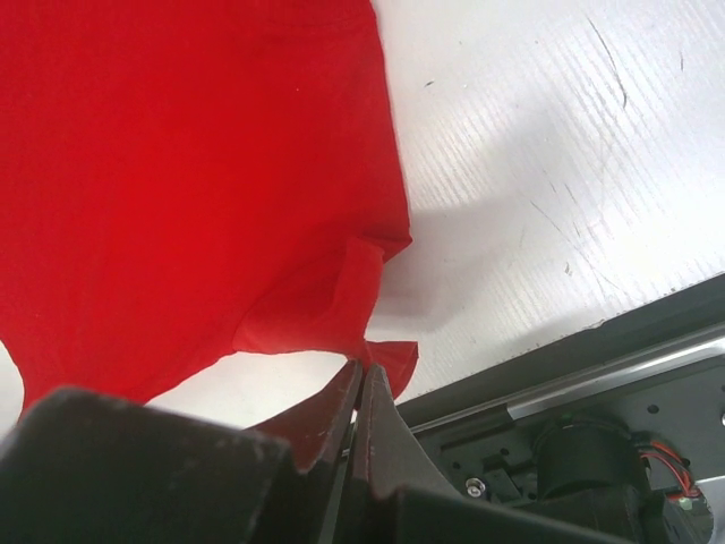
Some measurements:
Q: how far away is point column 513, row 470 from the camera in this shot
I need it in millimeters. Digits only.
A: 348
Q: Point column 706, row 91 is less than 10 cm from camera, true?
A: No.
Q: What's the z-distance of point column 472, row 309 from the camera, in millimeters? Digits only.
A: 320
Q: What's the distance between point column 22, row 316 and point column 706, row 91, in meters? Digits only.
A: 0.573
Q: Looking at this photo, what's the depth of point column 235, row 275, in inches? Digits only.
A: 14.1
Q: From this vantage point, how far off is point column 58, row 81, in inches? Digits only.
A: 13.3
